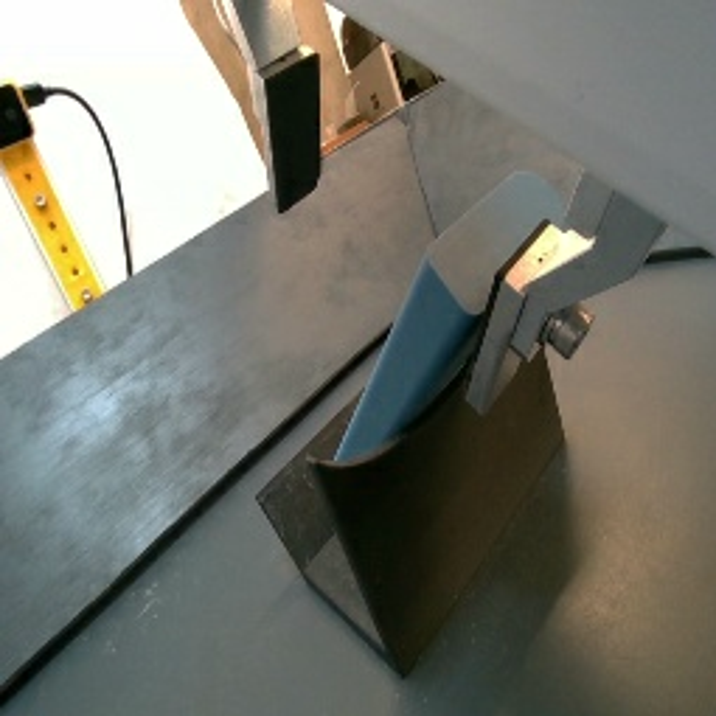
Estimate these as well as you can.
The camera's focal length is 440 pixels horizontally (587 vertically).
Which of these is closer to the viewer: the spot at x=397, y=153 or the spot at x=335, y=419? Reply in plain English. Answer: It looks like the spot at x=335, y=419 is nearer.
Which of these is closer to the viewer: the dark olive-brown fixture block at x=436, y=548 or the spot at x=422, y=237? Reply in plain English. Answer: It looks like the dark olive-brown fixture block at x=436, y=548 is nearer.
Which of these is closer to the viewer: the spot at x=388, y=560 or the spot at x=408, y=209? Reply in plain English. Answer: It looks like the spot at x=388, y=560 is nearer.
Which of these is closer to the viewer: the spot at x=85, y=192 or the spot at x=43, y=388? Reply in plain English. Answer: It looks like the spot at x=43, y=388 is nearer.
I need the actual distance from the dark olive-brown fixture block at x=436, y=548 to the spot at x=43, y=388, not the on-screen one. Reply in plain English. Answer: Close to 14.1 inches.
